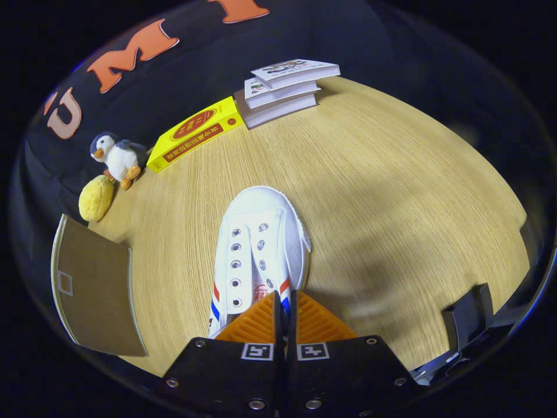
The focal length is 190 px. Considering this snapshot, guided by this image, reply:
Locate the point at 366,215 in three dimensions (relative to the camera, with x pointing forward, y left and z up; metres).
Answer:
(0.183, -0.091, -0.007)

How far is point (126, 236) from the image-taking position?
31.2 centimetres

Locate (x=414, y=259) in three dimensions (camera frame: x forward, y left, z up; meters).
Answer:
(0.140, -0.127, -0.053)

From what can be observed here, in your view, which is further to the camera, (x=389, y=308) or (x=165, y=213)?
(x=165, y=213)

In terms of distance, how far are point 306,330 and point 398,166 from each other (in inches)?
9.03

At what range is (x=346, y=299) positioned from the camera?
0.142 meters

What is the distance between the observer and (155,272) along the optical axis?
22.9cm

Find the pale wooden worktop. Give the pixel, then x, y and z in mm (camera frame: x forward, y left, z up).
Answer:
(401,192), at (182, -139, 23)

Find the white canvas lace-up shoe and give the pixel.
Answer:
(259,249)

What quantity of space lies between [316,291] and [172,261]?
20.0cm

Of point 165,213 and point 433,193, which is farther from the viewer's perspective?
point 165,213

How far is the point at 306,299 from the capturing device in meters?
0.121

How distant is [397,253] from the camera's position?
14.9 centimetres

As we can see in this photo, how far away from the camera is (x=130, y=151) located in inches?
15.75

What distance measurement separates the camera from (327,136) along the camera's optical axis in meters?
0.273

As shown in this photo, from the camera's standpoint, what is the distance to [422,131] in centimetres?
22.3

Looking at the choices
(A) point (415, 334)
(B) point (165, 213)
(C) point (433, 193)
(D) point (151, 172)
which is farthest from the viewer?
(D) point (151, 172)

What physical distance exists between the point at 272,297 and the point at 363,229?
11.5 cm

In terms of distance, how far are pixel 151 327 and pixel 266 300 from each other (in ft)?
0.726
